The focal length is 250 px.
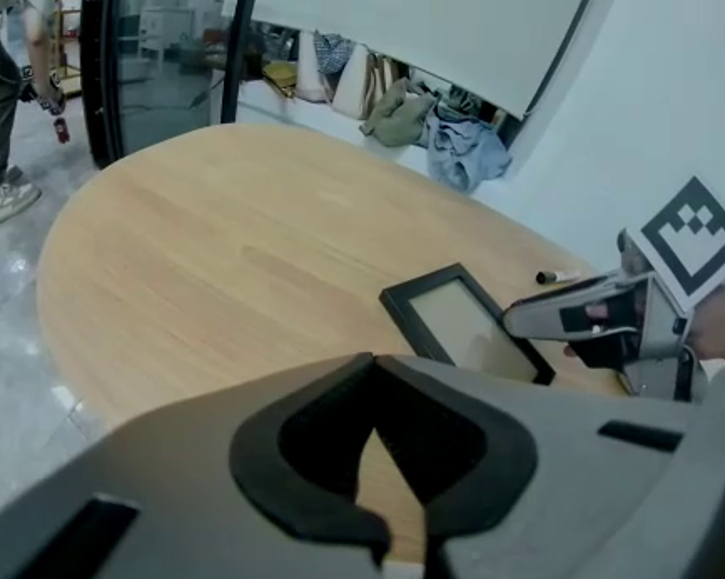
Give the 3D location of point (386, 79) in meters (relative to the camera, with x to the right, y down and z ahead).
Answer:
(0.086, -0.782, 0.738)

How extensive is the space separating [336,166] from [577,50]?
3.004ft

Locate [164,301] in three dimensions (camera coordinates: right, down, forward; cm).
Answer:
(-13.9, 1.4, 15.7)

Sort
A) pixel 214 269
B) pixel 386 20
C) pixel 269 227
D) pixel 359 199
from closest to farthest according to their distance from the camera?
pixel 214 269 → pixel 269 227 → pixel 359 199 → pixel 386 20

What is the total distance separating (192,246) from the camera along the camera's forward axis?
0.622 feet

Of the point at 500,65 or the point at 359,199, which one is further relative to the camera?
the point at 500,65

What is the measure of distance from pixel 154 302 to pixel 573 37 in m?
1.24

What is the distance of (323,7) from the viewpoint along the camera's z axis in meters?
0.59

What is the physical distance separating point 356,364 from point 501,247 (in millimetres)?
338

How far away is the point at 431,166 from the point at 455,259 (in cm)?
61.4

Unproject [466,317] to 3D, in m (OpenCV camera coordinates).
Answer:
(0.097, 0.029, 0.229)

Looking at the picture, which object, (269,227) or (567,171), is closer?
(269,227)

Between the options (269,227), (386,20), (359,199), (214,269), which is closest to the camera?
(214,269)

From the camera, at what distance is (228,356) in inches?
6.10

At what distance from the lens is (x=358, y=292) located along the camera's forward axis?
219mm

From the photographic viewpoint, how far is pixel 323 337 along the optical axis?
0.18m

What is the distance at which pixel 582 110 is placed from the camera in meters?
0.50

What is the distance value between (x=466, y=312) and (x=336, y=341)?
0.414ft

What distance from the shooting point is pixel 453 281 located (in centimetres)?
25.2

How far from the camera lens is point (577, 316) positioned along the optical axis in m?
0.16

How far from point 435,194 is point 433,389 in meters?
0.38

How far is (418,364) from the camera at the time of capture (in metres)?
0.10
